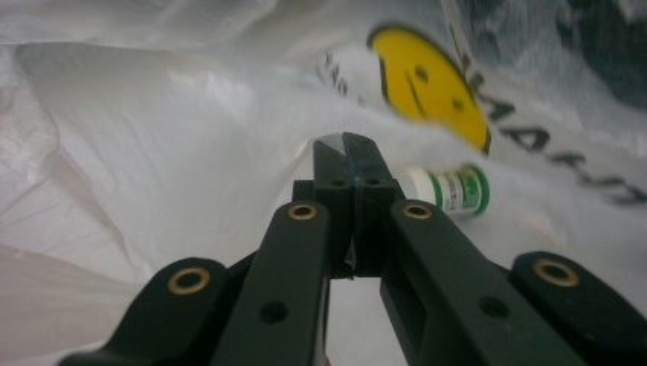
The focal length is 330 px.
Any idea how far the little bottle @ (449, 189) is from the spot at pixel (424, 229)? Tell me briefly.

The distance is about 151 mm.

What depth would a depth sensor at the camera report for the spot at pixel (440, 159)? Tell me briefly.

Close to 284 mm.

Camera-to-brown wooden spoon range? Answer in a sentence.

I can't answer that: there isn't a brown wooden spoon in the photo.

